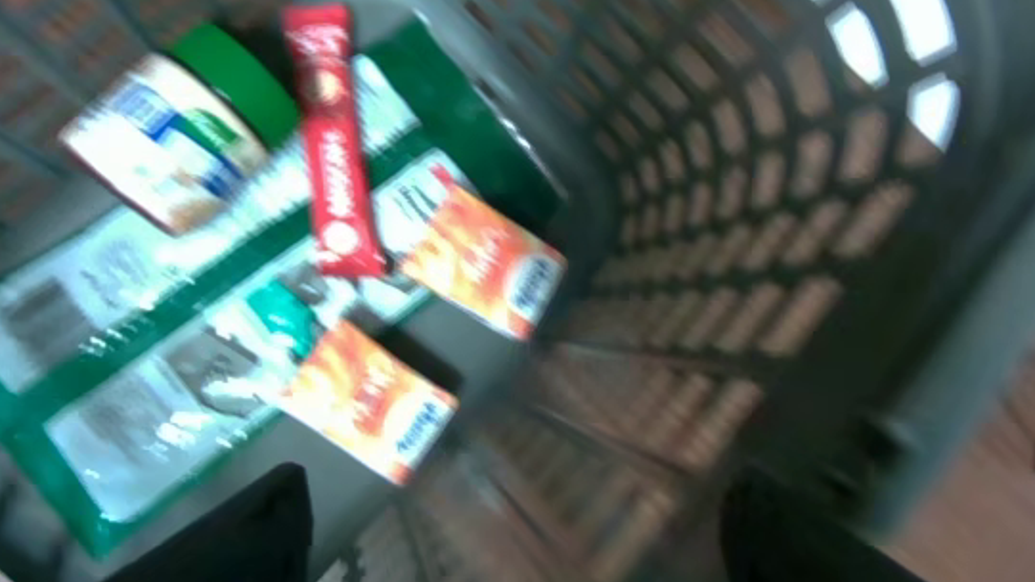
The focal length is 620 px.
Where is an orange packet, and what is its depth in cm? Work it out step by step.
Location: (483, 265)
Opposite edges: (429, 228), (547, 302)
Size in pixels = sqrt((547 - 429)**2 + (302 - 228)**2) = 139 px
Actual size ~ 7.5 cm
Distance from the camera = focal length * actual size / size in pixels = 620 * 7.5 / 139 = 33.5 cm
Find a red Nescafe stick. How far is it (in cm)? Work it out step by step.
Location: (318, 25)
Opposite edges: (305, 146), (360, 138)
Size in pixels = sqrt((360 - 305)**2 + (146 - 138)**2) = 56 px
Actual size ~ 2.9 cm
Distance from the camera = focal length * actual size / size in pixels = 620 * 2.9 / 56 = 32.1 cm
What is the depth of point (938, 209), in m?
0.15
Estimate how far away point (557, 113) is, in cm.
36.6
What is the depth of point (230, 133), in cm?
27.9
